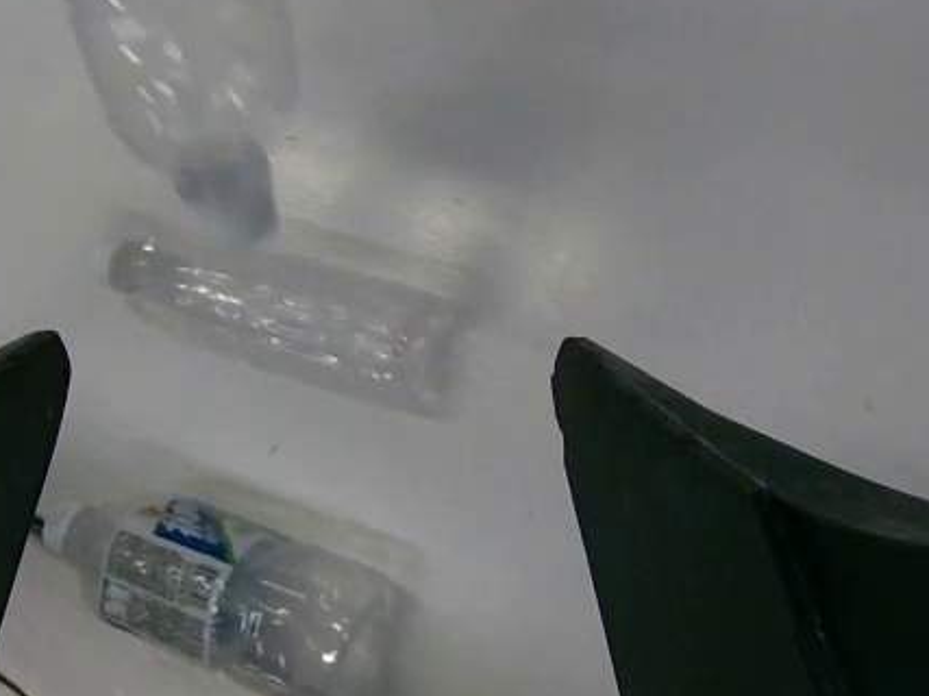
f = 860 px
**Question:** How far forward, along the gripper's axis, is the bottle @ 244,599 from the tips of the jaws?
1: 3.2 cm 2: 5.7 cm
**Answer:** 2: 5.7 cm

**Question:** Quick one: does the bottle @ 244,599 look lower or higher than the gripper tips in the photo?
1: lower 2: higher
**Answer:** 1: lower

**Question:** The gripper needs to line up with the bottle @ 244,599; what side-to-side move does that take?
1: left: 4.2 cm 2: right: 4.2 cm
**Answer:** 1: left: 4.2 cm

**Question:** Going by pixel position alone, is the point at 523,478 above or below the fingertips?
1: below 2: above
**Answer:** 1: below

